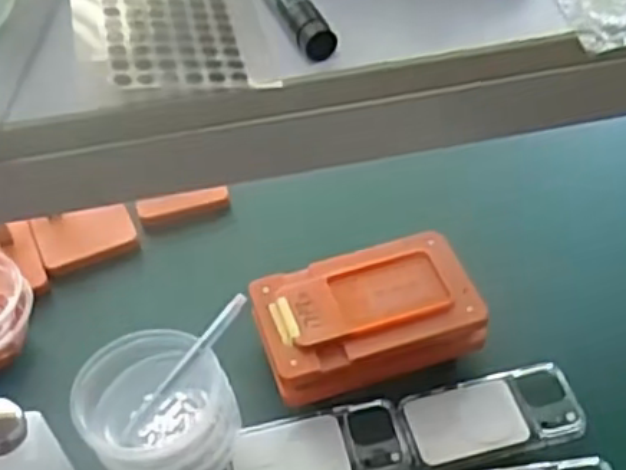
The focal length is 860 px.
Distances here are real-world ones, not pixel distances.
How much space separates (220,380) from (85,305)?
0.980ft

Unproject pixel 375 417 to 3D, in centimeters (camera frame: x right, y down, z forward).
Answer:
(5.4, 15.9, 74.1)

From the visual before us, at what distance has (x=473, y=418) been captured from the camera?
735 millimetres

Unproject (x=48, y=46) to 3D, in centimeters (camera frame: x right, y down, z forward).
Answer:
(-10.9, -7.7, 35.9)

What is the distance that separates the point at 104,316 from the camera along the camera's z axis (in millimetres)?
919

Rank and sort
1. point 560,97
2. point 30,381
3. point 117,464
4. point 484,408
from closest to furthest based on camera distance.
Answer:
1. point 560,97
2. point 117,464
3. point 484,408
4. point 30,381

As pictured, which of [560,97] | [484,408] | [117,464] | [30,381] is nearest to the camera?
[560,97]

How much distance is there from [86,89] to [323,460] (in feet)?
1.519

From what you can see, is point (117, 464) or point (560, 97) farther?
point (117, 464)

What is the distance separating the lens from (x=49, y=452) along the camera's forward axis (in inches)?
25.96

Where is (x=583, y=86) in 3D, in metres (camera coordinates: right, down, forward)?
(0.159, -0.086, 0.510)

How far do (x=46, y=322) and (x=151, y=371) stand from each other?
24.4 cm

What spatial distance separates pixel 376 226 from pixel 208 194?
1.231ft

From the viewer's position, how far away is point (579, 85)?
511 mm

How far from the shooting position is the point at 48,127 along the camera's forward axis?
328 mm

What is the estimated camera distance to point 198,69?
0.329 meters

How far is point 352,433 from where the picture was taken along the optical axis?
73.0 centimetres

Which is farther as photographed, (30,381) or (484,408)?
(30,381)

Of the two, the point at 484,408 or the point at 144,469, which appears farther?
the point at 484,408

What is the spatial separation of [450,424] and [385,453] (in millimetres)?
62

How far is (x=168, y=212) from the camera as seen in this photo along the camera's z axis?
0.928 meters

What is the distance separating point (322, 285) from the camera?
0.771 m

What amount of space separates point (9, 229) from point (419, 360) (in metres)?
0.461
